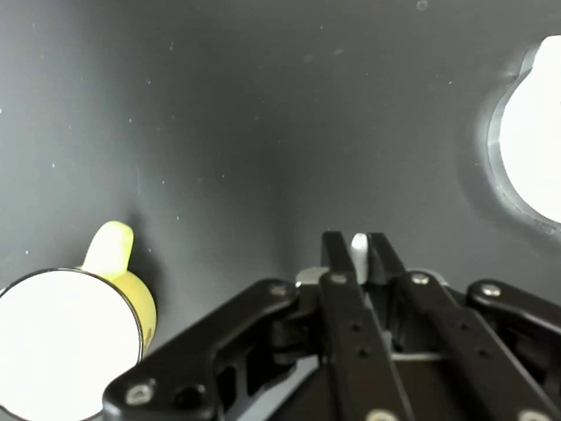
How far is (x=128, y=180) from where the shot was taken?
0.344 meters

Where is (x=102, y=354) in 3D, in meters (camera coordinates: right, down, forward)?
(-0.107, 0.086, 0.258)

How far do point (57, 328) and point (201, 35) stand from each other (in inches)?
9.71

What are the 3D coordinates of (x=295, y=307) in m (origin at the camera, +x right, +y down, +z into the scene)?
(0.004, 0.027, 0.120)

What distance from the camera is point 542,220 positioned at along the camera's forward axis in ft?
1.213

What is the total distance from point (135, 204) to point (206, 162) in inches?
2.61

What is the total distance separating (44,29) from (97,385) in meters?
0.274

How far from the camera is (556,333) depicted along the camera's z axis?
0.340 ft

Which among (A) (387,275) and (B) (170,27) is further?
(B) (170,27)

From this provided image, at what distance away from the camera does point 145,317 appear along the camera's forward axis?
0.290 m

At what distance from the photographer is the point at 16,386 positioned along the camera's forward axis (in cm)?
25.2

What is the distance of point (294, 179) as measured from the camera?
0.359 metres

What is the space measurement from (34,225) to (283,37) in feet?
0.828

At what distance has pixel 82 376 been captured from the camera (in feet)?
0.836

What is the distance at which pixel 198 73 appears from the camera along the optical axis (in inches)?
13.94

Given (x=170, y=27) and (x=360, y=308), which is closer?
(x=360, y=308)

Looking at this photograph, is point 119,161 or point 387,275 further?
point 119,161
